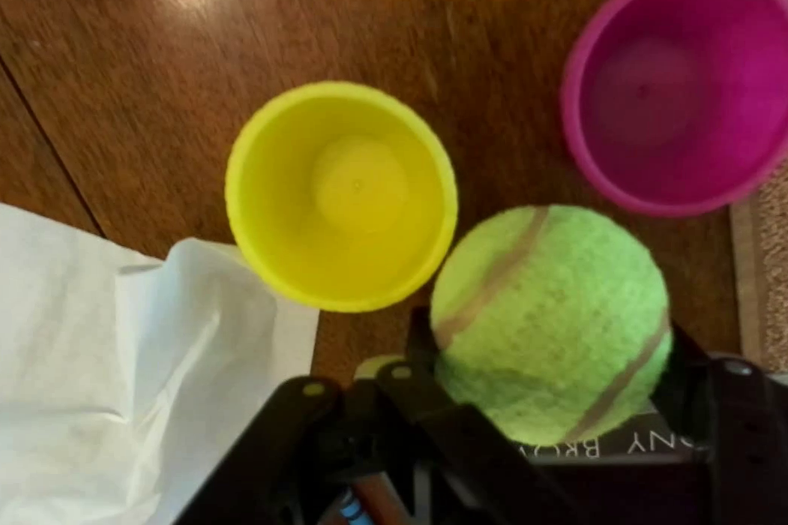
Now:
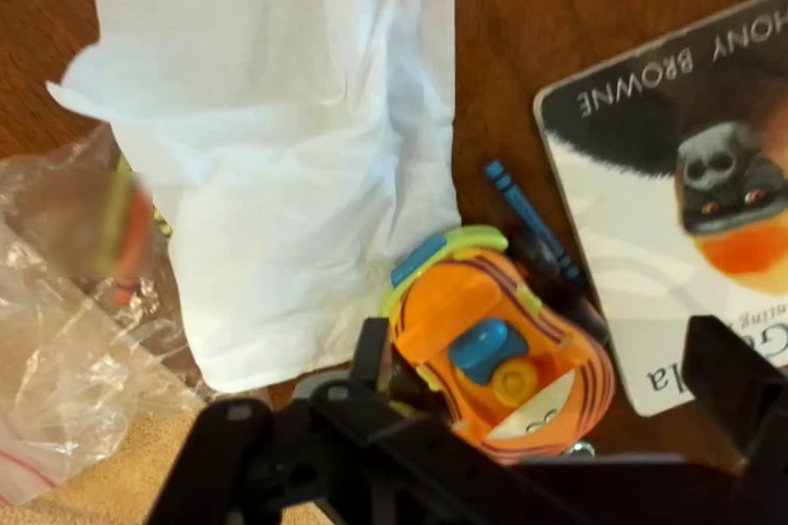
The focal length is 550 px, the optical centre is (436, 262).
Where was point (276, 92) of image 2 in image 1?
[55, 377]
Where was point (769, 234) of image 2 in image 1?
out of view
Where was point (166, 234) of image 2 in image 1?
out of view
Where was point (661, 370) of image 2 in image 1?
out of view
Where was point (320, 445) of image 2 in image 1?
on the gripper
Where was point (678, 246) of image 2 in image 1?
out of view
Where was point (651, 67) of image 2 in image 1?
hidden
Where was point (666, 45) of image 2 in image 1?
hidden
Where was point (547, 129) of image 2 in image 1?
hidden
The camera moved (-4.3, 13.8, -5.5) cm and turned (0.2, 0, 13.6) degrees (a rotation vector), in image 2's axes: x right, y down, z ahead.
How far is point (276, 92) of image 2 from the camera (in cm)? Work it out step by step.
Match in image 1: (55, 377)
Lens distortion: small
Without the rotation = (55, 377) rotated by (-0.2, 0, -13.6) degrees = (93, 465)
Parallax in y = 465 - 92 = 373 px
Pixels from centre = 465 - 262 = 203 px
Depth = (focal length · move down - pixels from centre · move ahead) / parallax = (550 · 13.8 - 203 · (-5.5)) / 373 = (7590 - (-1116.5)) / 373 = 8706.5 / 373 = 23.3 cm
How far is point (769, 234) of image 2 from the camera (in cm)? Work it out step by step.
Match in image 1: out of view, so can't triangulate
Depth by eye ≈ 27.5 cm
